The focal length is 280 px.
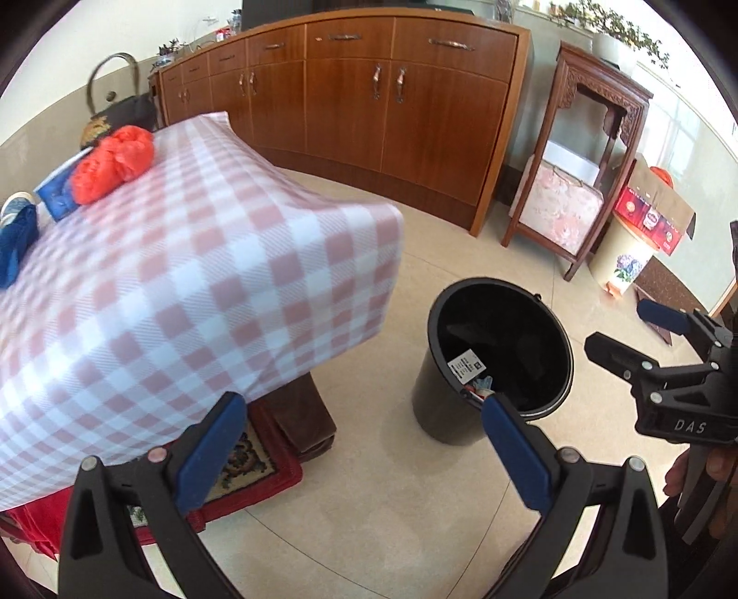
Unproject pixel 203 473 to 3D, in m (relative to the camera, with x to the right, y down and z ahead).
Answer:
(-0.048, 0.048, 0.066)

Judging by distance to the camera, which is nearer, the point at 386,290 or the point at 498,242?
the point at 386,290

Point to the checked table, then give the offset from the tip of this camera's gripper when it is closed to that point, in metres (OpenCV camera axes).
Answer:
(208, 277), offset (-0.066, -0.051, -0.022)

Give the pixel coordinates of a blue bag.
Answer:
(16,244)

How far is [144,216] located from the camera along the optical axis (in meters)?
0.131

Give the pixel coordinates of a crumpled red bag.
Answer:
[113, 164]

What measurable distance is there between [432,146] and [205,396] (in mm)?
943

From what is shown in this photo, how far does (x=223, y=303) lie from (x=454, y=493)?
51.4cm

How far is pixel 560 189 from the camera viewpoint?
0.669 meters

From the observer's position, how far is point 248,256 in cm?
11.6

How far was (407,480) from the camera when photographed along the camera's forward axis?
1.456 feet

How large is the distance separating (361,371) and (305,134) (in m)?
1.017

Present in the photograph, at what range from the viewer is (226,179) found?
15.3 centimetres

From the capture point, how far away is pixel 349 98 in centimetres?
80.3

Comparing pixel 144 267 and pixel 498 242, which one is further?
pixel 498 242

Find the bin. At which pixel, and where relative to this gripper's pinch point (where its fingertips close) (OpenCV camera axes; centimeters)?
(438, 415), offset (12.3, 12.4, 28.1)

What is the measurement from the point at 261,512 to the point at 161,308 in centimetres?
46.3

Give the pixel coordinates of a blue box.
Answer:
(56,196)

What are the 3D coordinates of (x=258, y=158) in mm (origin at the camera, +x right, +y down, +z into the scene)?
(-89, -135, 206)

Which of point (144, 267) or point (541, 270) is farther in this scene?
point (541, 270)

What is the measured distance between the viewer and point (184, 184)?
0.156 m

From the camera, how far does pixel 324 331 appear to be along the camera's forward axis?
0.599ft
